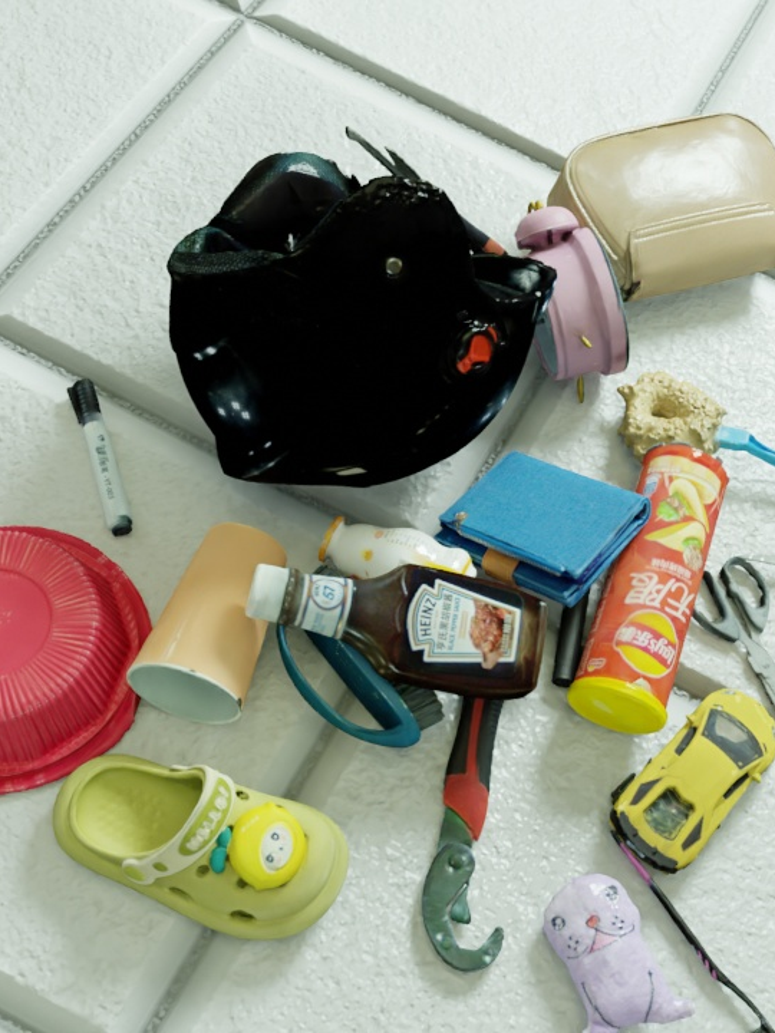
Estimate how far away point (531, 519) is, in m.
0.943
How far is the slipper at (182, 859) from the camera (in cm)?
82.1
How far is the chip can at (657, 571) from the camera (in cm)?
96.6
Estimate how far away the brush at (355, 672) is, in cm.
90.1
